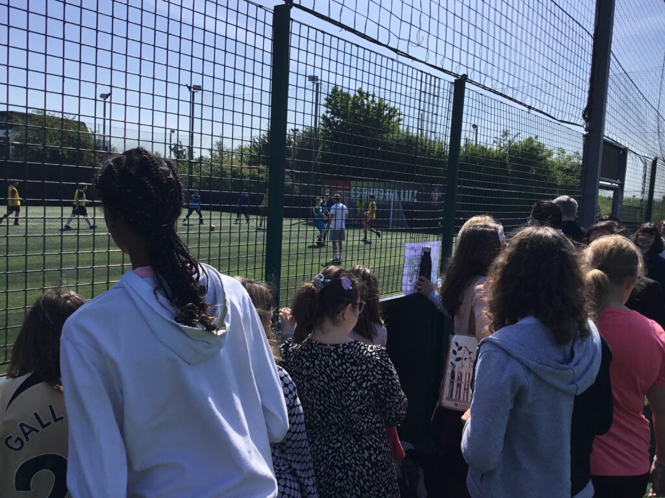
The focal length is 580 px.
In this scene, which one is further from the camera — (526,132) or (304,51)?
(526,132)

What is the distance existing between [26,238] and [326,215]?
1914 millimetres

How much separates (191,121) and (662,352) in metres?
2.64

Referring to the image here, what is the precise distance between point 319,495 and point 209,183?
1.72 meters

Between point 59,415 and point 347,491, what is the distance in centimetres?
140

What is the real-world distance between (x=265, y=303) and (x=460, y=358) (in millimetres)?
1216

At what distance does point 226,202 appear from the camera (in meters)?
3.25

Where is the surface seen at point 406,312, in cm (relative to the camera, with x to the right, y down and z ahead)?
(59, 52, 466)

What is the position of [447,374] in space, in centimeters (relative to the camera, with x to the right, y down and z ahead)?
(67, 74, 339)

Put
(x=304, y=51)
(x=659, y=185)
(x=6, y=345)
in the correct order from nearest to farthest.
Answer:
(x=6, y=345), (x=304, y=51), (x=659, y=185)

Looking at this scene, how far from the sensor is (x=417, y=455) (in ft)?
14.2

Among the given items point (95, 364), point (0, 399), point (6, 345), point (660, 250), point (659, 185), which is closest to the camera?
point (95, 364)

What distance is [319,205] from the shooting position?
386 centimetres

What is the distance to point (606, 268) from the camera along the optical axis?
3.09 m

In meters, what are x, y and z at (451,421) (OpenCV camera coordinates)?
(0.69, 1.01, 3.39)

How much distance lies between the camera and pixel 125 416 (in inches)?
57.9

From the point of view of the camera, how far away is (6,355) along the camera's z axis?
265 cm

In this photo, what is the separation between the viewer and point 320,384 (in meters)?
2.79

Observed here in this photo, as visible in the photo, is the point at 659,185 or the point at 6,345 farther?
the point at 659,185

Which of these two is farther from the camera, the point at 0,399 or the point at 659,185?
the point at 659,185

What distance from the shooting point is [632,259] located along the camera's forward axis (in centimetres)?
307

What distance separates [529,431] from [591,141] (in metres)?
6.98

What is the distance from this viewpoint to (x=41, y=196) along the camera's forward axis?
2.53m
